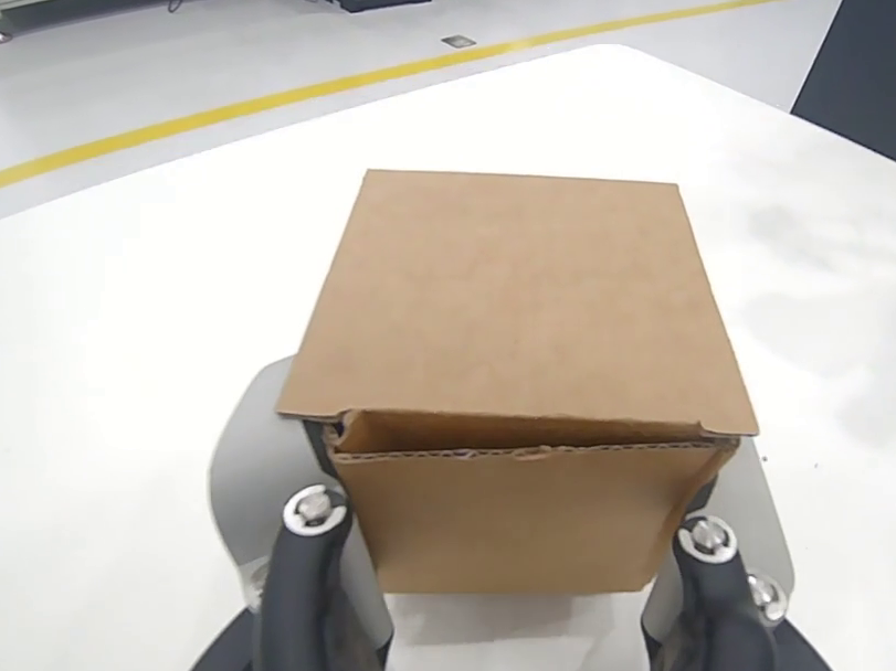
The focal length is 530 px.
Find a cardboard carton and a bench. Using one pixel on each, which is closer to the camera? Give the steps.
Cardboard carton: at (513, 312), depth ≈ 11.1 cm
Bench: at (43, 476), depth ≈ 17.7 cm
Comparison: 11.1 < 17.7
Closer: cardboard carton
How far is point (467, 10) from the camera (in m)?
2.45
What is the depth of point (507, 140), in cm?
34.7
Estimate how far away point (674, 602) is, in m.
0.09
